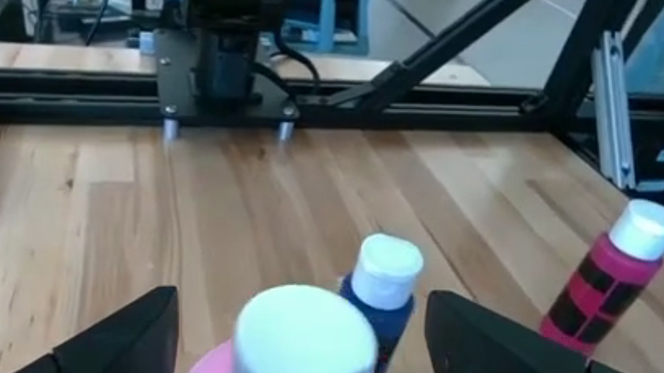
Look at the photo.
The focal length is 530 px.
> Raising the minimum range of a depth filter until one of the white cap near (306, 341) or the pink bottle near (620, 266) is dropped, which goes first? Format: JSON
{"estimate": "the white cap"}
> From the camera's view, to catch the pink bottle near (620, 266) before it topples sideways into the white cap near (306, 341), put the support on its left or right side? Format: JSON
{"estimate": "left"}
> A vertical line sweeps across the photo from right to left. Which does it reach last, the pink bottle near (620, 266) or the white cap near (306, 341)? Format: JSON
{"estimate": "the white cap"}
